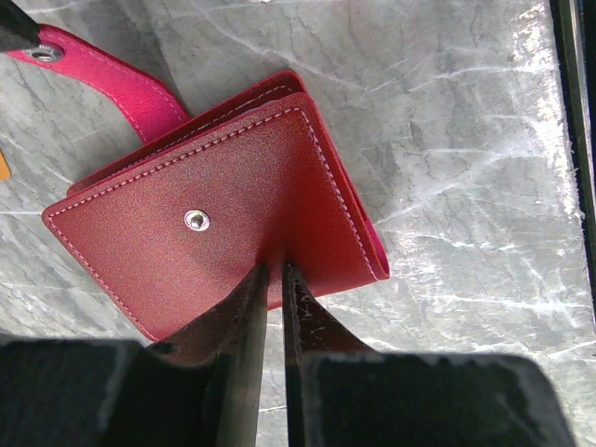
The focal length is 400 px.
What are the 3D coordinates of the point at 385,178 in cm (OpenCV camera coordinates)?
(3.0, -1.5, 13.8)

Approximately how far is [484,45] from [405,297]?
0.093 meters

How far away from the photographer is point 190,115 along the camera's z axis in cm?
13.8

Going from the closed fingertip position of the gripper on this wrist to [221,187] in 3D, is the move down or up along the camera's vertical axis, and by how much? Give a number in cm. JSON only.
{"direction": "up", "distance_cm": 3.0}

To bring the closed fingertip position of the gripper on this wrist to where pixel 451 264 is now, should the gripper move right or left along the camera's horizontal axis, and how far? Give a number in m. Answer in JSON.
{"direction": "right", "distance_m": 0.065}

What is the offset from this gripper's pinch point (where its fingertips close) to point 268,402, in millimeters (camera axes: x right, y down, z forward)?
(-7, 74, 56)

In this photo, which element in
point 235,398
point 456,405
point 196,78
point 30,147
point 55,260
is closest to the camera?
point 456,405

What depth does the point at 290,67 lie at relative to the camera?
126 mm

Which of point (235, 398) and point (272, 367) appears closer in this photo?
point (235, 398)

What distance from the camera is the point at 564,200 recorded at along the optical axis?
0.133 m

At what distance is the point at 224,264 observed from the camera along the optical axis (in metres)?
0.146

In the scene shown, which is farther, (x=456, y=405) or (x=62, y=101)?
(x=62, y=101)

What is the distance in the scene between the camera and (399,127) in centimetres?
13.0

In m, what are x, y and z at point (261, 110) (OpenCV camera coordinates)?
(-0.010, -0.032, 0.113)

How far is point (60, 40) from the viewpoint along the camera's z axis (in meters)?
0.102

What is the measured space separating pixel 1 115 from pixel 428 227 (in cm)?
16.5

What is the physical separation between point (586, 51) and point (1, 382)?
0.145 metres

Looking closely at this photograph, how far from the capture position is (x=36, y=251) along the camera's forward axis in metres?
0.180

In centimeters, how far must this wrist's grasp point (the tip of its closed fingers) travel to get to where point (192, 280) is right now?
3.2

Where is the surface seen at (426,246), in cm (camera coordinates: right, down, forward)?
(4.7, 0.8, 14.9)

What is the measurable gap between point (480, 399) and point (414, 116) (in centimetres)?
11.0

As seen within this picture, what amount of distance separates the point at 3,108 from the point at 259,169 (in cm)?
10.5

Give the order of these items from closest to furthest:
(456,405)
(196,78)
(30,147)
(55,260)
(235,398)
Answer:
(456,405) < (235,398) < (196,78) < (30,147) < (55,260)

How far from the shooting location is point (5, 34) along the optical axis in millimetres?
86

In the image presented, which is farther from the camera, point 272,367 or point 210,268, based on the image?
point 272,367

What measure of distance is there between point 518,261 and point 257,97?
108 mm

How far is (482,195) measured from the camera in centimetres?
13.6
